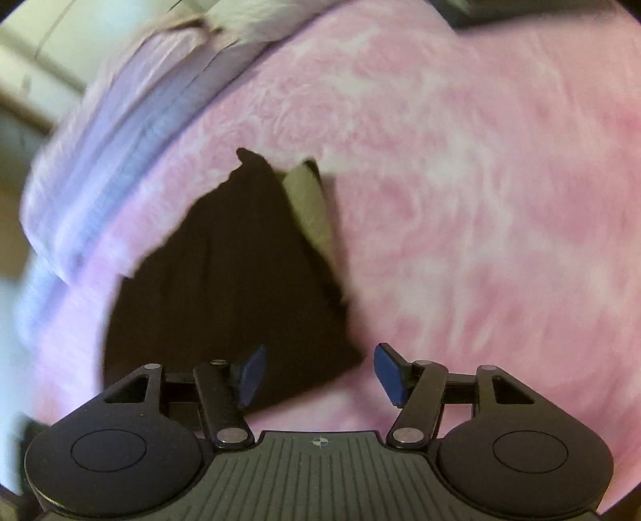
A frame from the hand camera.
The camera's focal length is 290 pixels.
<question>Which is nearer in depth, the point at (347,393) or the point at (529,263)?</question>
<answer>point at (529,263)</answer>
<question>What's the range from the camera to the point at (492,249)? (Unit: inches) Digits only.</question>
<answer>6.6</answer>
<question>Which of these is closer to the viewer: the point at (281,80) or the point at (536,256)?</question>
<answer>point at (536,256)</answer>
